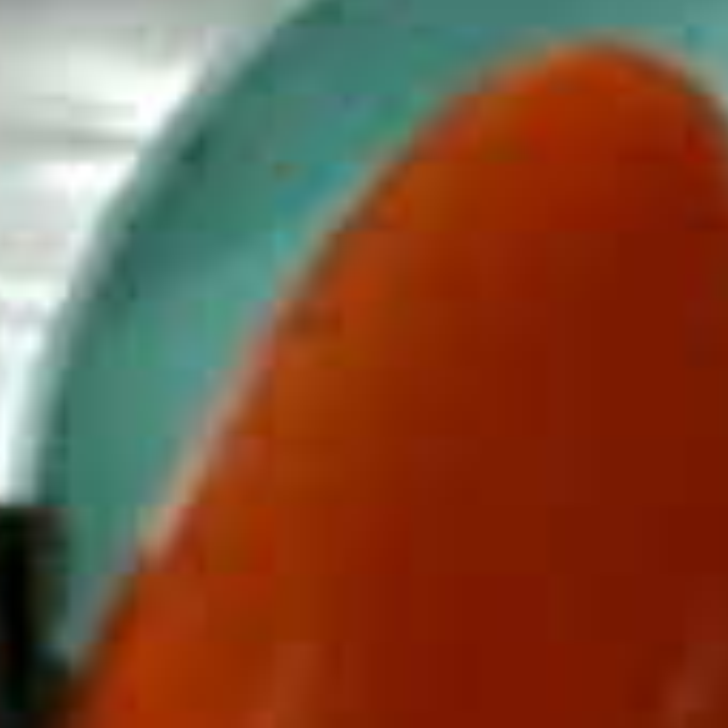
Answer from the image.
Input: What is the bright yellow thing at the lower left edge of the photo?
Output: It's dark, nearly black, not yellow; it's unclear what it is.
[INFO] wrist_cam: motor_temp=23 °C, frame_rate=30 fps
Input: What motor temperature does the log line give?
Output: 23 °C
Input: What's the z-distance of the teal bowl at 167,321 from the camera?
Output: 109 mm
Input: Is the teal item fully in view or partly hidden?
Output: It is partly hidden by the object in front of it and cut off by the edge of the photo.
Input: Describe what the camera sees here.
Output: A smooth orange-red object with a rounded top fills much of the blurry close-up view. Behind it is a teal, curved shape that looks like a bowl or dish, with a pale, streaky surface at the upper left. A small dark shape sits at the lower left edge.
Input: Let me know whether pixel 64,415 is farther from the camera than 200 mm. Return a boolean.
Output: false
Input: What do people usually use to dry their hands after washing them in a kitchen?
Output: A dish towel or paper towel
